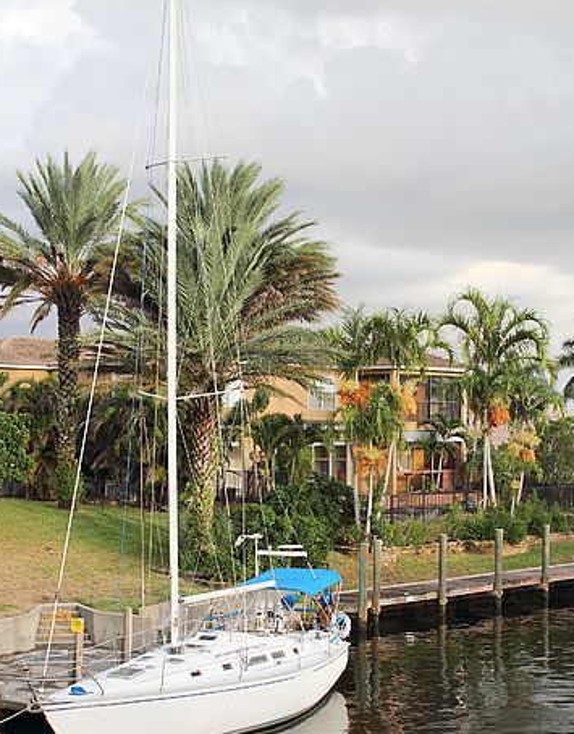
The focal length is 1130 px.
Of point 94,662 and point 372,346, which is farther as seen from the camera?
point 372,346

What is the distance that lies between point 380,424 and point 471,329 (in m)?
9.51

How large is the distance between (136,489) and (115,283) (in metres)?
14.5

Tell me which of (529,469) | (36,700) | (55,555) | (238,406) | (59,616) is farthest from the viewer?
(529,469)

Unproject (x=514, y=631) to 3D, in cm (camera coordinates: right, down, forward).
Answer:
(785, 910, 3858)

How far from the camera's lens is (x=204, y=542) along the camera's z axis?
39.5m

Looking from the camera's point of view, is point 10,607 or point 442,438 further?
point 442,438

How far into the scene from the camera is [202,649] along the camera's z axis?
25.2 metres

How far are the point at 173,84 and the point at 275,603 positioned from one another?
13.7 meters

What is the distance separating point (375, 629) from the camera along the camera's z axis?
124 ft

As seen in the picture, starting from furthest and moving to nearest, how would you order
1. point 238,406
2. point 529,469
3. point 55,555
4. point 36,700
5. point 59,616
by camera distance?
point 529,469
point 238,406
point 55,555
point 59,616
point 36,700

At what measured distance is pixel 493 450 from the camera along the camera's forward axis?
58.3 m

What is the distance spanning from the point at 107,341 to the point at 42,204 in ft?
26.0

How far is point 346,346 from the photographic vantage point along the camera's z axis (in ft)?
161

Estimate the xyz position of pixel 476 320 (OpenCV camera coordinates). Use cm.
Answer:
(905, -220, 5412)

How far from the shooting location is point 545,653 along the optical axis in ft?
114

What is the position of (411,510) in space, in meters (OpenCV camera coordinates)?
(5.65, 6.50, 51.21)

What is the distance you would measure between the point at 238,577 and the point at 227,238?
12.1 m

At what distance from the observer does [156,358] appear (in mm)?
39799

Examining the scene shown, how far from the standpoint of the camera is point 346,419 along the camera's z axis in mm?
46996

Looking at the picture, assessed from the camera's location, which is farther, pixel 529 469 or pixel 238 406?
pixel 529 469

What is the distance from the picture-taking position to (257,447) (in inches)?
2110

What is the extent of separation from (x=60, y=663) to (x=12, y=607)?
16.5 feet
